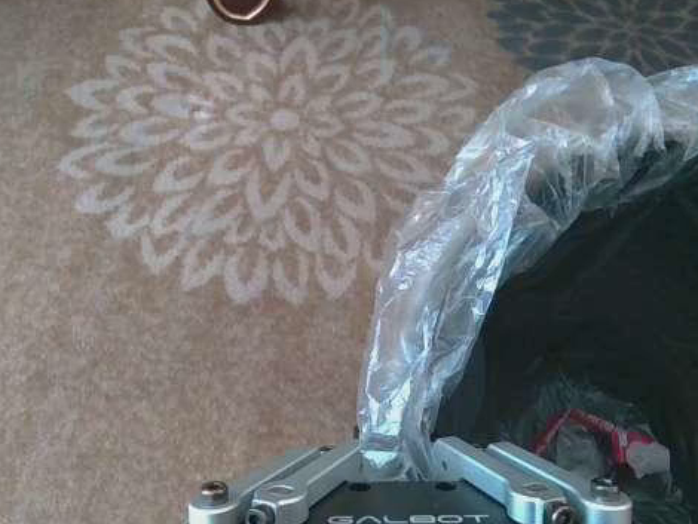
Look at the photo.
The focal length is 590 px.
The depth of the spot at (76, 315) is 516 millimeters.
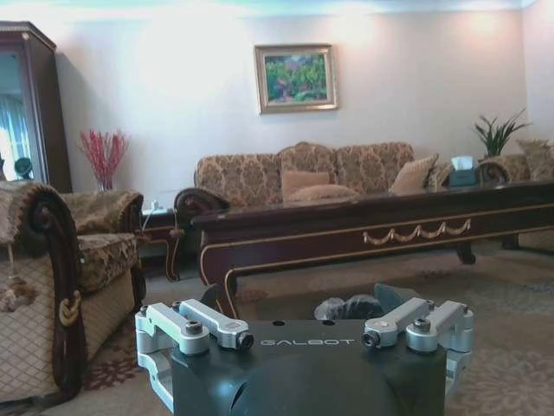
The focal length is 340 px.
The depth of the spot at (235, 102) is 3316 millimeters.
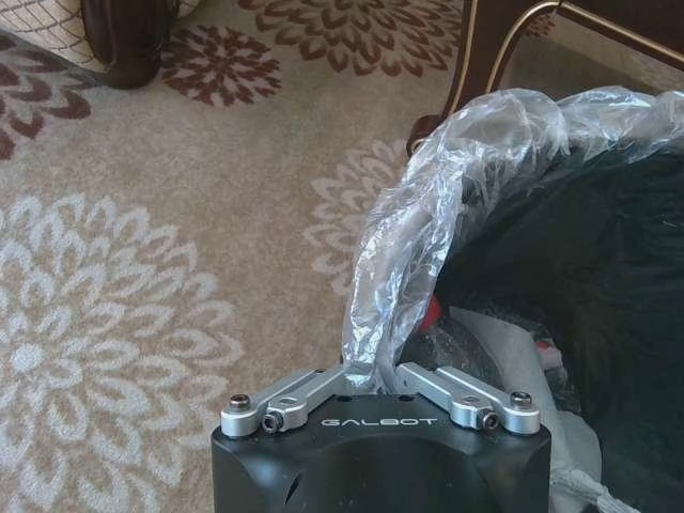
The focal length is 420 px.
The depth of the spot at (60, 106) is 633 millimeters.
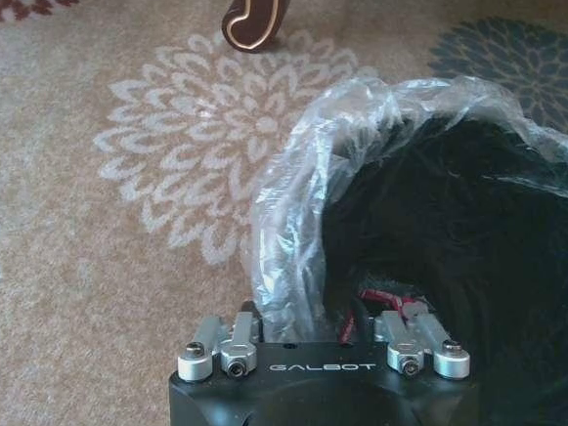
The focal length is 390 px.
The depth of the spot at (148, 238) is 454 millimeters.
